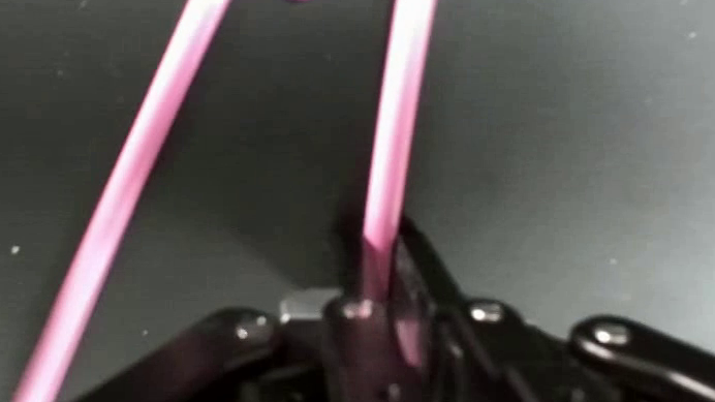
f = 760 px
- Estimate the camera's range to pixel (619, 339). Use centimetres.
- 13 centimeters
- What is the distance between the camera and pixel (710, 43) (centimetres)?
- 17 centimeters
- Find the distance between pixel (675, 253) and the camera. Use centimetres.
- 18 centimeters
- Estimate the distance from the camera to pixel (199, 83). Use centimetres.
- 16 centimeters
- is pixel (1, 274) closer than 8 centimeters to the camera
- no
